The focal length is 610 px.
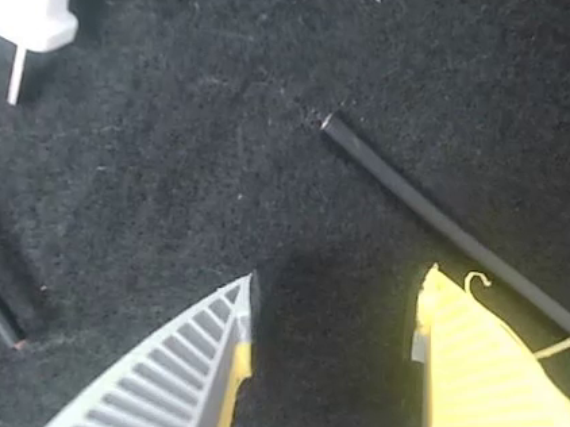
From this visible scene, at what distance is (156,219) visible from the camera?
130mm

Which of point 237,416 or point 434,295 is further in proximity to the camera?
point 237,416

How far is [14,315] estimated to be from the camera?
0.432ft

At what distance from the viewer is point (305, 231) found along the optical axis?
0.435 feet

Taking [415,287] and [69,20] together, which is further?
[415,287]

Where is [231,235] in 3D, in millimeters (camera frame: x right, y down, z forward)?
(-11, 5, 132)

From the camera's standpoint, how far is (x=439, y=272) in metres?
0.135

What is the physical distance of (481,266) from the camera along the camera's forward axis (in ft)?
0.443

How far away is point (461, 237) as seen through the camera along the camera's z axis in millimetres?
134

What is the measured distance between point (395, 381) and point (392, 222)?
37 mm

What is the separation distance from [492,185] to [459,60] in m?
0.028

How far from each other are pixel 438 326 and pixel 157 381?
4.9 cm

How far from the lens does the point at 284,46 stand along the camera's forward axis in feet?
0.412

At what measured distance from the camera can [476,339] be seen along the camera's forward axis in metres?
0.104

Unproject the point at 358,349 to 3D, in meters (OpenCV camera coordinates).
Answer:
(0.017, 0.031, 0.138)

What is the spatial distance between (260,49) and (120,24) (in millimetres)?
28

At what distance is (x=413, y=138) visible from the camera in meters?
0.130

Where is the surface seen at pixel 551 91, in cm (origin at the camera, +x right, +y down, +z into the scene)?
(5.8, -2.6, 13.0)

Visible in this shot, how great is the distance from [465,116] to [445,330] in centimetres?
4.8
